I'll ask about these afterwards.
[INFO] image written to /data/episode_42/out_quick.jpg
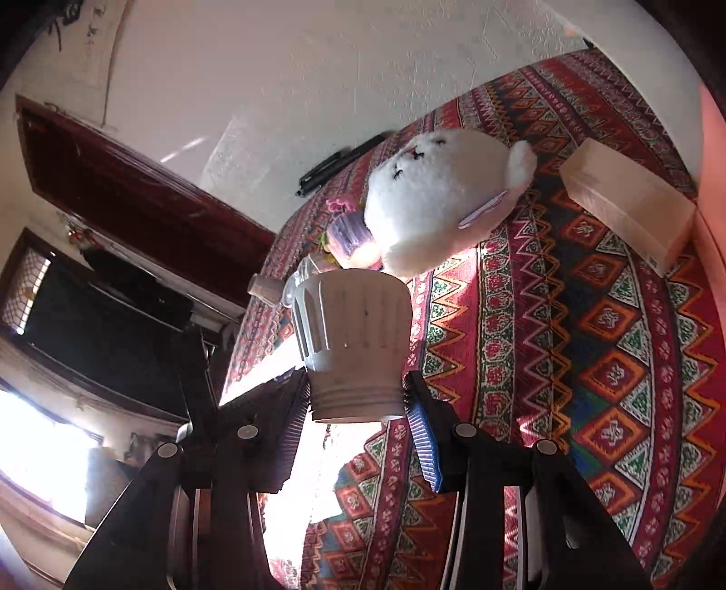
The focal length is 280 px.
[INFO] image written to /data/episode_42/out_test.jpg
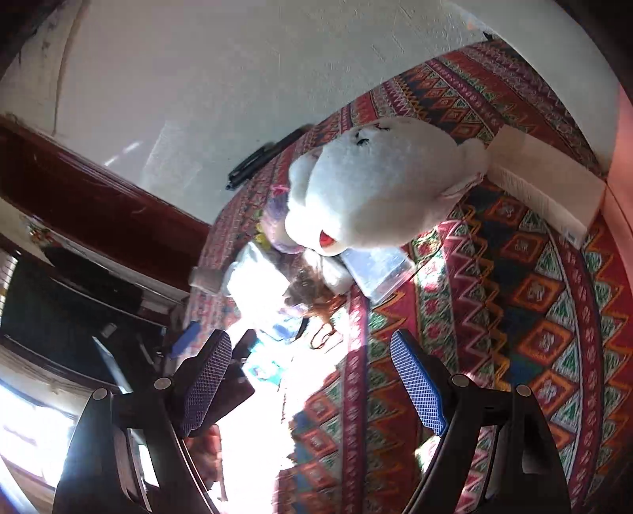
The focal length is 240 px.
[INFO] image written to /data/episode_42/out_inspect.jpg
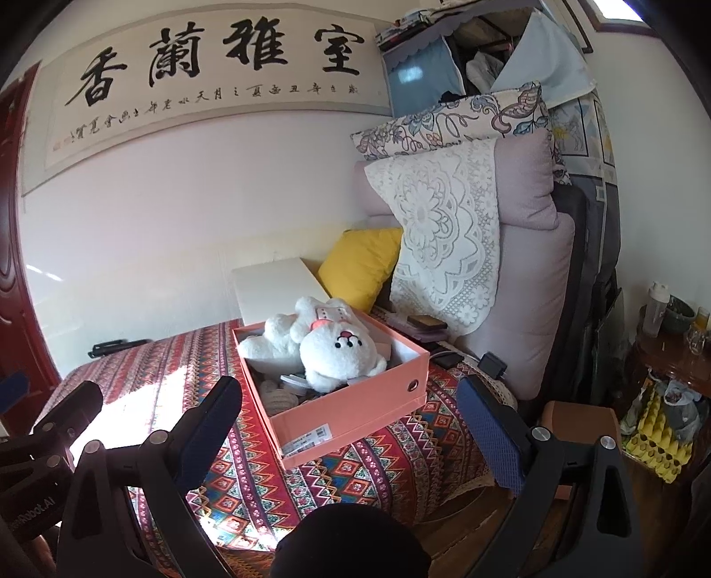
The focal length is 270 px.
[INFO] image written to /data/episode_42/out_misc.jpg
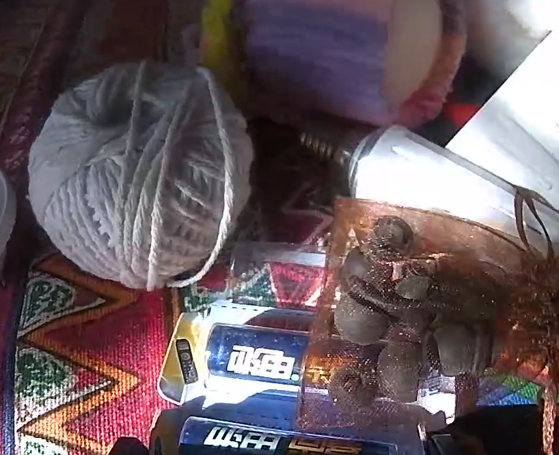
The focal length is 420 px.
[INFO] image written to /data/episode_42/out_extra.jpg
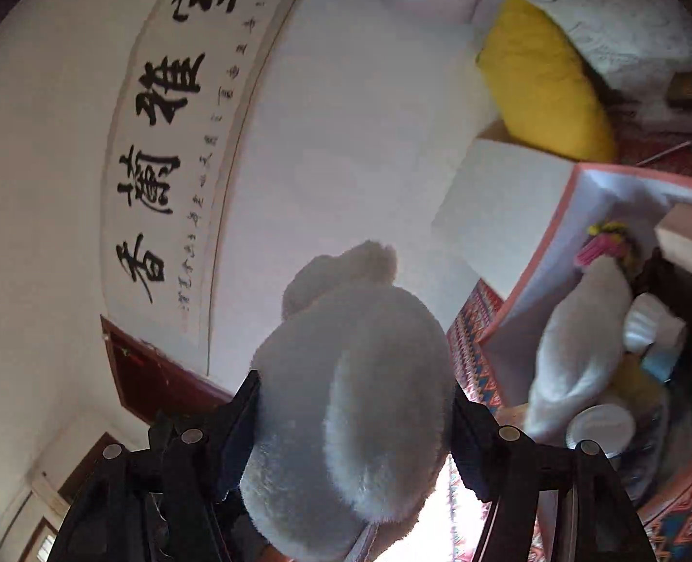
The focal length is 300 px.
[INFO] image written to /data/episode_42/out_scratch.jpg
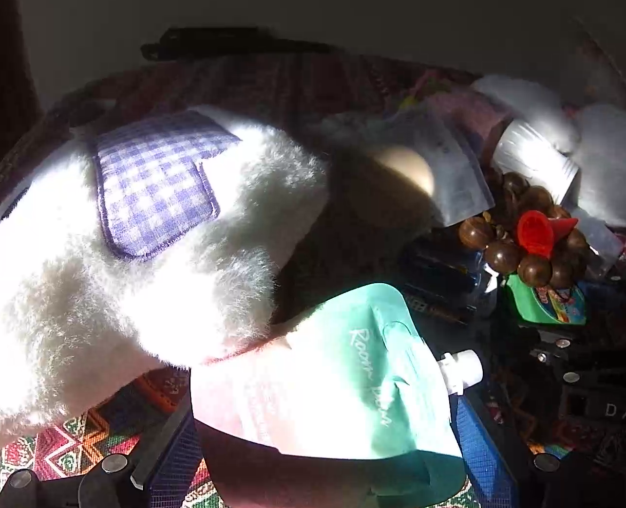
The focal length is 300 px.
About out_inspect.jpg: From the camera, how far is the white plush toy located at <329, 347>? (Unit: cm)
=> 43.8 cm
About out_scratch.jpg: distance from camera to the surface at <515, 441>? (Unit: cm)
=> 5.6 cm
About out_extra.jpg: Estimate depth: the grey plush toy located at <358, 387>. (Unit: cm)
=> 8.6 cm
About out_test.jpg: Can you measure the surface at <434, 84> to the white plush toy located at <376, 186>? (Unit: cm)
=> 32.7 cm
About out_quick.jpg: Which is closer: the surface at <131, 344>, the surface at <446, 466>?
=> the surface at <446, 466>
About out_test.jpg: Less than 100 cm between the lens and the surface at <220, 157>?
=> yep
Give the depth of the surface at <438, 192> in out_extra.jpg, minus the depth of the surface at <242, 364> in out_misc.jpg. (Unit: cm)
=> 72.8 cm
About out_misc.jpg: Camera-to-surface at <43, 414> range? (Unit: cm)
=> 12.7 cm
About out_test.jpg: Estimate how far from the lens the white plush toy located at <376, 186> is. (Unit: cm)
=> 14.5 cm
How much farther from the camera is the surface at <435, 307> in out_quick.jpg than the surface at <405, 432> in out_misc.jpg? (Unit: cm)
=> 16.2 cm
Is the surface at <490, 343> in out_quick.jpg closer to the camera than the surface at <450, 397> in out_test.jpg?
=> nope
